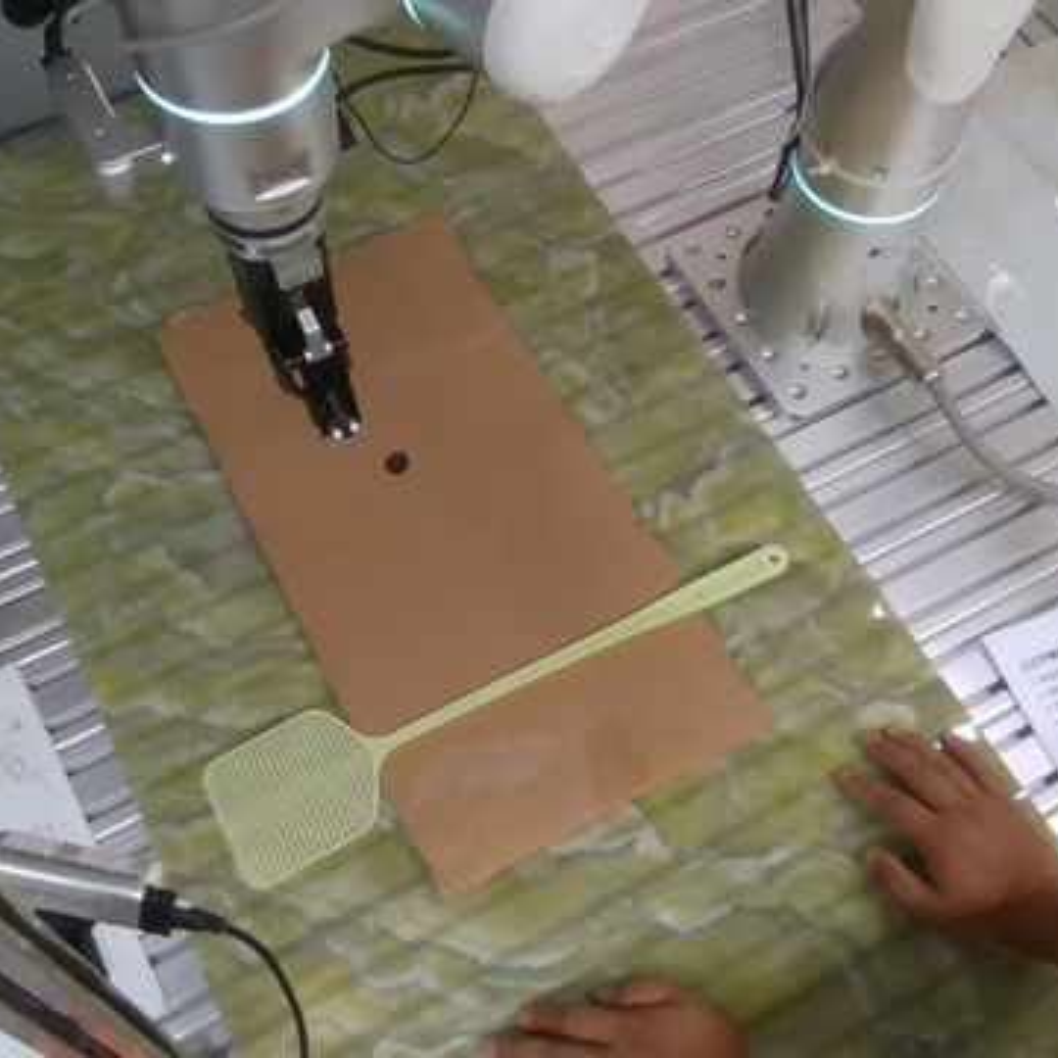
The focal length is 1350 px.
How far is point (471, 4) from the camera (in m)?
0.626
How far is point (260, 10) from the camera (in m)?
0.633
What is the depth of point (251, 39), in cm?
64.4
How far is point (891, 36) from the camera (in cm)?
93.6
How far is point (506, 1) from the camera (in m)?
0.614
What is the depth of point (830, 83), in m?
1.018
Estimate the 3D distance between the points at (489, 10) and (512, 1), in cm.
1.4
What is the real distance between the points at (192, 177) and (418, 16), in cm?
15.7
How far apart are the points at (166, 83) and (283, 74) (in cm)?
5.8
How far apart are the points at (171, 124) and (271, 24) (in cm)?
8.9
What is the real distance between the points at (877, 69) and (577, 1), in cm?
42.5
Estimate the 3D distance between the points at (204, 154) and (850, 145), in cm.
53.1
